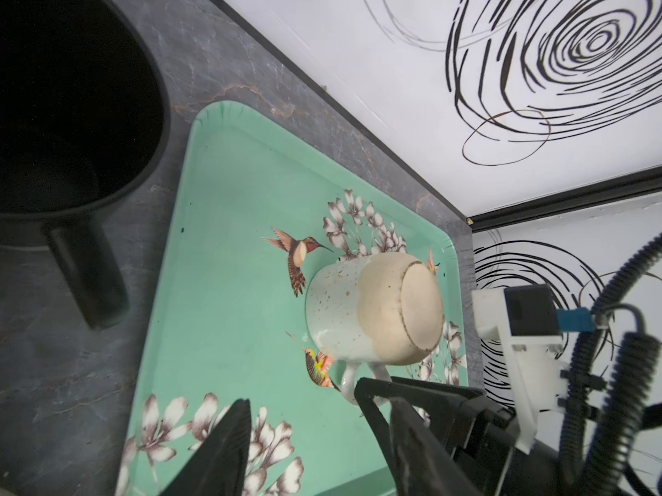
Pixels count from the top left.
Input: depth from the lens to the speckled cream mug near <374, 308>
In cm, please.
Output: 20.9 cm.
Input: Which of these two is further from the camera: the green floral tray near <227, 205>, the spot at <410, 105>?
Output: The spot at <410, 105>.
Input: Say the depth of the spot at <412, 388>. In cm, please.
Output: 18.8 cm.
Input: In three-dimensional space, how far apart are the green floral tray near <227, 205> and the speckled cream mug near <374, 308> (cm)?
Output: 13.9 cm.
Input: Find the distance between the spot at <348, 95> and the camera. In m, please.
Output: 0.387 m.
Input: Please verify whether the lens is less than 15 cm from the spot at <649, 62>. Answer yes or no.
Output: No.
